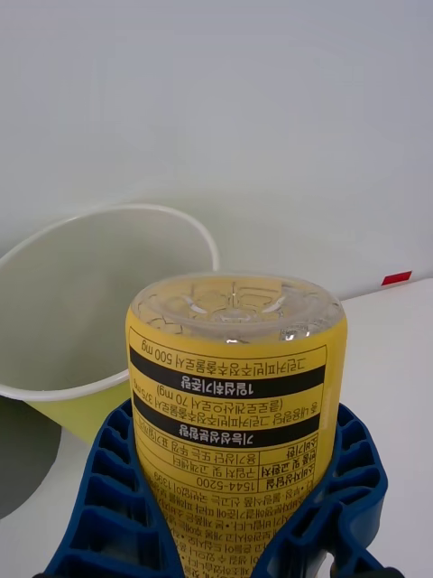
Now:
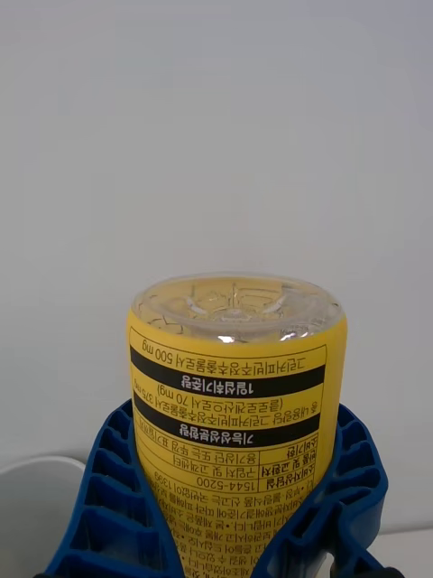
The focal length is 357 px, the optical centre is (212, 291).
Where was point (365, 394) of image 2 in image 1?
[271, 166]
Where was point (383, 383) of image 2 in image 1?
[290, 151]
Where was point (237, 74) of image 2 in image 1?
out of view
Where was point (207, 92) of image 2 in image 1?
out of view
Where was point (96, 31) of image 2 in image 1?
out of view
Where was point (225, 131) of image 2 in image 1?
out of view
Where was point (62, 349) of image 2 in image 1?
out of view
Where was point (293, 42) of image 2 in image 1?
out of view
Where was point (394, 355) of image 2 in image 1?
[302, 110]
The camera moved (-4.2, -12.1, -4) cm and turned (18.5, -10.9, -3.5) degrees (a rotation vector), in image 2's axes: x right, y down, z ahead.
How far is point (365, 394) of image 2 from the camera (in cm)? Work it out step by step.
Match in image 1: (271, 166)
Lens distortion: small
Without the rotation = (271, 166) rotated by (-18.5, 10.9, 3.5) degrees = (343, 289)
Parallax in y = 289 − 394 = -105 px
Pixels from centre = 289 − 291 = -2 px
Depth = (focal length × move down − pixels from centre × move ahead) / parallax = (357 × (-12.1) − (-2) × (-4)) / (-105) = (-4319.7 − 8) / (-105) = -4327.7 / (-105) = 41.2 cm
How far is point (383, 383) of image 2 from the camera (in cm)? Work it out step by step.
Match in image 1: (290, 151)
Lens distortion: small
Without the rotation = (290, 151) rotated by (-18.5, 10.9, 3.5) degrees = (362, 275)
Parallax in y = 275 − 383 = -108 px
Pixels from centre = 275 − 291 = -16 px
Depth = (focal length × move down − pixels from centre × move ahead) / parallax = (357 × (-12.1) − (-16) × (-4)) / (-108) = (-4319.7 − 64) / (-108) = -4383.7 / (-108) = 40.6 cm
